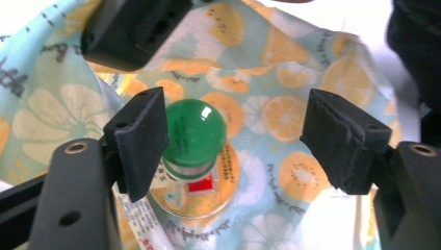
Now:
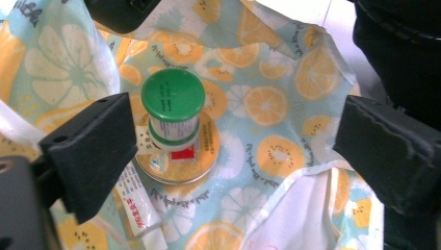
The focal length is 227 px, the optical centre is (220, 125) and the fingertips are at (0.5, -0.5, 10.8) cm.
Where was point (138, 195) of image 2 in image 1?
[155, 234]
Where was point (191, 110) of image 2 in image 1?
[212, 152]
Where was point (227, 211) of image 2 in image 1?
[250, 243]
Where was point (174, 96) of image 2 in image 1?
[190, 134]
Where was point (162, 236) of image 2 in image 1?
out of view
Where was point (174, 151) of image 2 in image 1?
[190, 182]
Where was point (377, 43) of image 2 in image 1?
[418, 47]
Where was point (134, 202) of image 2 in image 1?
[151, 243]
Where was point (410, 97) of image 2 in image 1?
out of view
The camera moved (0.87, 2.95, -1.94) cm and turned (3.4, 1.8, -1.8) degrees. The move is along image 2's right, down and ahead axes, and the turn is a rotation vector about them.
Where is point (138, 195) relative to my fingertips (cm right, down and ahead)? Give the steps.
Same point in image 1: (155, 234)
Lens distortion: small
Without the rotation = (155, 234) rotated by (-3.4, -1.8, 1.8) degrees = (141, 250)
Parallax in y = 250 − 195 = 55 px
Pixels from centre = 250 − 125 = 125 px
Depth = (focal length × move down − pixels from centre × move ahead) ÷ parallax = (227 × 2.95 − 125 × (-1.94)) ÷ 55 = (669.65 − (-242.5)) ÷ 55 = 912.15 ÷ 55 = 16.6 cm
Right of the camera = (x − centre x) × depth ÷ focal length = (138 − 220) × 16.6 ÷ 227 = -6.0 cm
Down from the camera = (y − centre y) × depth ÷ focal length = (195 − 125) × 16.6 ÷ 227 = 5.1 cm
From the fingertips = (right, down, depth) − fingertips = (-6.0, 5.1, 16.6) − (0.5, -0.5, 10.8) = (-6.5, 5.6, 5.8) cm
Would closing now pinch that exact spot? no
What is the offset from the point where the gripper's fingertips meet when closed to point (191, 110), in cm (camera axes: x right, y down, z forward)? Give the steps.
Same point in image 1: (212, 152)
Lens distortion: small
Without the rotation = (212, 152) rotated by (-3.4, -1.8, 1.8) degrees = (204, 165)
Parallax in y = 165 − 110 = 55 px
Pixels from centre = 165 − 125 = 40 px
Depth = (focal length × move down − pixels from centre × move ahead) ÷ parallax = (227 × 2.95 − 40 × (-1.94)) ÷ 55 = (669.65 − (-77.6)) ÷ 55 = 747.25 ÷ 55 = 13.6 cm
Right of the camera = (x − centre x) × depth ÷ focal length = (191 − 220) × 13.6 ÷ 227 = -1.7 cm
Down from the camera = (y − centre y) × depth ÷ focal length = (110 − 125) × 13.6 ÷ 227 = -0.9 cm
From the fingertips = (right, down, depth) − fingertips = (-1.7, -0.9, 13.6) − (0.5, -0.5, 10.8) = (-2.2, -0.4, 2.8) cm
Would closing now pinch that exact spot? no
